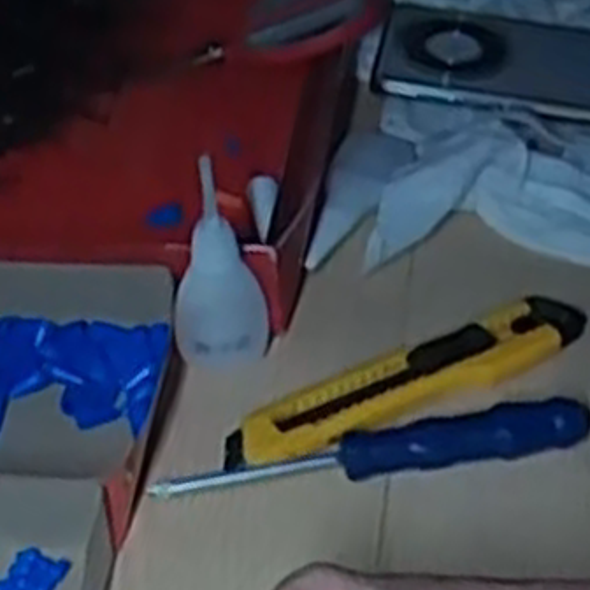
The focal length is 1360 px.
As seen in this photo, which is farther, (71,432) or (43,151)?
(43,151)

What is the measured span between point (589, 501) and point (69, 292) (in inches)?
8.51

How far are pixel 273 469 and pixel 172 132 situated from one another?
0.711 feet

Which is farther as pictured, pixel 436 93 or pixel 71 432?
pixel 436 93

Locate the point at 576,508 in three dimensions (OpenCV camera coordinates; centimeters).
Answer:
(10.2, 7.7, 48.8)

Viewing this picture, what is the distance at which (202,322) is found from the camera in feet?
1.701

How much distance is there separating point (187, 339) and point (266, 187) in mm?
101

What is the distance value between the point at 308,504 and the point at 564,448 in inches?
3.83

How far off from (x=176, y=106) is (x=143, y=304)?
15.3 centimetres

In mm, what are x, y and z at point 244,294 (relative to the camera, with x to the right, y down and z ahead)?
(-19, 0, 512)

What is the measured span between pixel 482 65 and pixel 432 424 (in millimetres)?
241

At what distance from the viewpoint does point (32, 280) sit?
53.5 centimetres

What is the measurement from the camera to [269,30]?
0.661 metres

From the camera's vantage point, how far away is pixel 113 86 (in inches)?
26.99

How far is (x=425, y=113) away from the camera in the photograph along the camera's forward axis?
64.1cm

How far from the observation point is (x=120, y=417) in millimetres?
509

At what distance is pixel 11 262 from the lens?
531 mm

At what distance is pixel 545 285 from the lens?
57.1 centimetres

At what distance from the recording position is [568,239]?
58.2 cm

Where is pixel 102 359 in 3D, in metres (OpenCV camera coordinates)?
(-0.076, 0.025, 0.533)

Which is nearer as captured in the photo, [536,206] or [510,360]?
[510,360]
